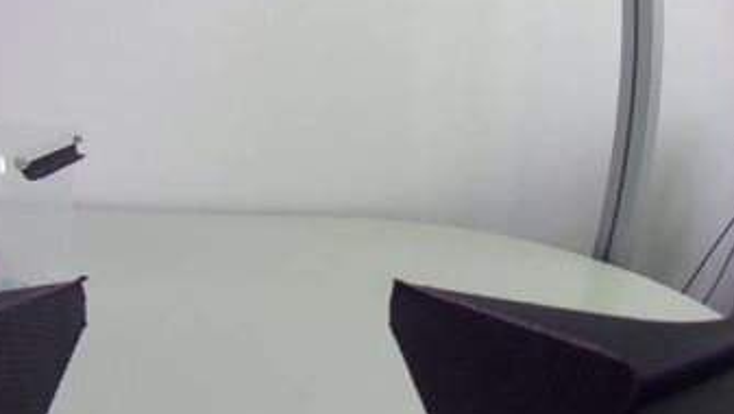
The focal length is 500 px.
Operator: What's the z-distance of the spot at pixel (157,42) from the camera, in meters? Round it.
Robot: About 0.69 meters.
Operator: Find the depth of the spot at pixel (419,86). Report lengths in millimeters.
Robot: About 799 millimeters.
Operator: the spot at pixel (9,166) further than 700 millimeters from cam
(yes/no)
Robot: No.
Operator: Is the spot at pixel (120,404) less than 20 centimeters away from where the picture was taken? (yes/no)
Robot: No.
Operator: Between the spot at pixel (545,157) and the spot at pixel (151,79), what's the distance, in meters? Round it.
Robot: About 0.71 meters.
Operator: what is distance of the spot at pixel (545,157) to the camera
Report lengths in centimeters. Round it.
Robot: About 89 centimeters.
